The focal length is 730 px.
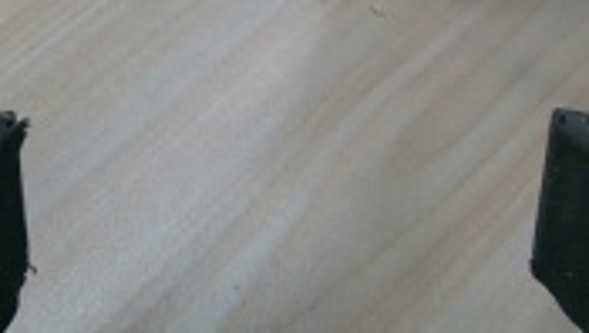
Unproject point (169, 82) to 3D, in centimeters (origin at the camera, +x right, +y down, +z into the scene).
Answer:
(-2.7, -1.8, 15.4)

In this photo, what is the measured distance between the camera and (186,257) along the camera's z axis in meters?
0.137

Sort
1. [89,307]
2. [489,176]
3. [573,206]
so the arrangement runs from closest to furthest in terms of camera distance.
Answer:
[573,206], [89,307], [489,176]

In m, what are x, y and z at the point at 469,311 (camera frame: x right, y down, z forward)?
(0.031, 0.026, 0.138)

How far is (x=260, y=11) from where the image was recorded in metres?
0.166

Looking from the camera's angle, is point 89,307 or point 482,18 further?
point 482,18

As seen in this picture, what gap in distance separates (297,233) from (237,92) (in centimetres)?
3.4

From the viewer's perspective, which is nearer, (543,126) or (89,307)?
(89,307)

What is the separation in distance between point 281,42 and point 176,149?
0.116ft

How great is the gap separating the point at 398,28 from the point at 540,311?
2.63 inches

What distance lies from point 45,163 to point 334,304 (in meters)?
0.063

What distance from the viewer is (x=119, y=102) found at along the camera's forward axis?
15.1cm

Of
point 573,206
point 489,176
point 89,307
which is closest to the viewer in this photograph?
point 573,206

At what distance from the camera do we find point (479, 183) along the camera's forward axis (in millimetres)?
150

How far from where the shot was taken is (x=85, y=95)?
0.151 m

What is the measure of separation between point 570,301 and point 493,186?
5.6 cm

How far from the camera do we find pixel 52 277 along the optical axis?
13.3 cm

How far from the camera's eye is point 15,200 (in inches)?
3.46

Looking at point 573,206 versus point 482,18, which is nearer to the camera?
point 573,206

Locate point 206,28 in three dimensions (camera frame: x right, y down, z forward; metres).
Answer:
(-0.020, -0.031, 0.162)

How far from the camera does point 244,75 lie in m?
0.157

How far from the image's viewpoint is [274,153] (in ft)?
0.490

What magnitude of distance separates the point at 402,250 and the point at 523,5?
0.229ft
